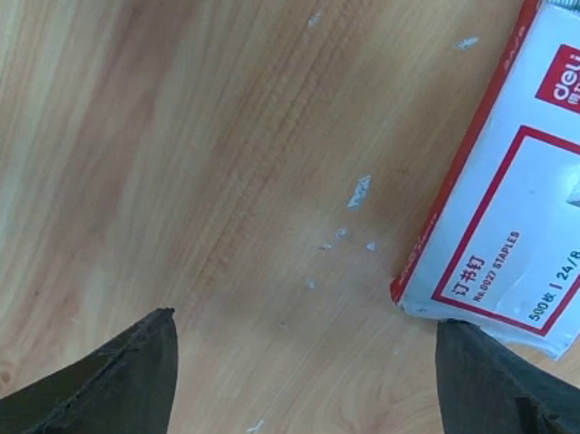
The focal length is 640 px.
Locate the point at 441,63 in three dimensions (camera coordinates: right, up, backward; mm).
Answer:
(29, 30, -123)

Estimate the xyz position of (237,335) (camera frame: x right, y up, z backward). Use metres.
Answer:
(-0.013, -0.031, -0.163)

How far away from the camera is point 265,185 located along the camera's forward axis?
5.60 inches

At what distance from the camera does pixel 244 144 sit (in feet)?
0.454

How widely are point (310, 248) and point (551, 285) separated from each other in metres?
0.053

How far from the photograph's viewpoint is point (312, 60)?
0.128 m

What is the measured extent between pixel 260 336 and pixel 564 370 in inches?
3.00

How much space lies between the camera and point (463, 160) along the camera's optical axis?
12.3cm

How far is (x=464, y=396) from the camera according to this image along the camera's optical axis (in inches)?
4.64

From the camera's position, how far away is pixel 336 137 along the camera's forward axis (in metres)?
0.134

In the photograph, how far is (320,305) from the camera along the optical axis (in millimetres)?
155

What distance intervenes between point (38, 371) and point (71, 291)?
0.111 ft

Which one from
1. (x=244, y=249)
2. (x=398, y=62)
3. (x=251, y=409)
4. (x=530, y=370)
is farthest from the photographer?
(x=251, y=409)

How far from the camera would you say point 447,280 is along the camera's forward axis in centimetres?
13.3

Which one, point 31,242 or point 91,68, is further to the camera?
point 31,242

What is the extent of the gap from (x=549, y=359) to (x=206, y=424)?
0.096m

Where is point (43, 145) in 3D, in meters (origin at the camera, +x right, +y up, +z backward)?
(-0.056, 0.016, -0.147)

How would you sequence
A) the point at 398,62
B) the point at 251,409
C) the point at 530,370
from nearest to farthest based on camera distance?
the point at 530,370, the point at 398,62, the point at 251,409

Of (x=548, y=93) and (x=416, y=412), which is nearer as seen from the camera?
(x=548, y=93)

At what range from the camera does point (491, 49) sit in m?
0.121

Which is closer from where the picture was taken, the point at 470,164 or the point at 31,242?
the point at 470,164

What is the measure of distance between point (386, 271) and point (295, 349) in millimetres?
34

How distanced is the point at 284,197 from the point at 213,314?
39 mm
